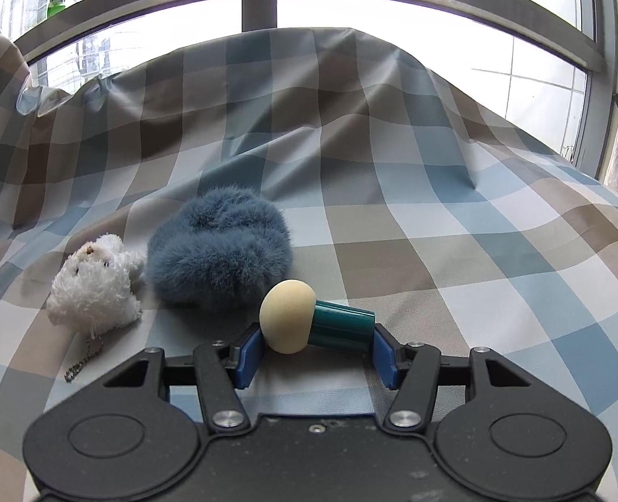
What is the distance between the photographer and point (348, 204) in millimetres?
286

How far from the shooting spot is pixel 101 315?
143mm

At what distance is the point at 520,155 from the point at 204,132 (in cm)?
44.0

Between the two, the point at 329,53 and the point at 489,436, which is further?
the point at 329,53

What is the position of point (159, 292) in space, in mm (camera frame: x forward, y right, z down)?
(158, -87, 23)

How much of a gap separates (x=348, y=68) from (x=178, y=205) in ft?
0.930

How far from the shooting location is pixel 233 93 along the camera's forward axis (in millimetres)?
346

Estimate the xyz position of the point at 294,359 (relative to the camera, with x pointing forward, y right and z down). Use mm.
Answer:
(147, -7, 55)

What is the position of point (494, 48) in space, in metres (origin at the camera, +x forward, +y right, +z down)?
(2.150, 1.889, -2.127)

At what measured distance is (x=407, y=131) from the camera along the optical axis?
1.115 feet

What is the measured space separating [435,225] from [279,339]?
0.614 feet

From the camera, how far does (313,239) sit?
0.239 m

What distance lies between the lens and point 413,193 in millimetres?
300

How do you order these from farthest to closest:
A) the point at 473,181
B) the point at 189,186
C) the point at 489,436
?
the point at 473,181 > the point at 189,186 > the point at 489,436

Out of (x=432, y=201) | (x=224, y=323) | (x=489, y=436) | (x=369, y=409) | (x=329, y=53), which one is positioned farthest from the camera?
(x=329, y=53)

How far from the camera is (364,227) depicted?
25.3 cm

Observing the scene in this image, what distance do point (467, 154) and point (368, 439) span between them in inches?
15.32

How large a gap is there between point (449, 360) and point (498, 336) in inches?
3.19

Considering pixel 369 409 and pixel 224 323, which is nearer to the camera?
pixel 369 409

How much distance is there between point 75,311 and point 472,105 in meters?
0.582

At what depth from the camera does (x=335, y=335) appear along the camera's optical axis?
133 mm

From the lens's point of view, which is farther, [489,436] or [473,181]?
[473,181]

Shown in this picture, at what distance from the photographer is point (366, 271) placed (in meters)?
0.204
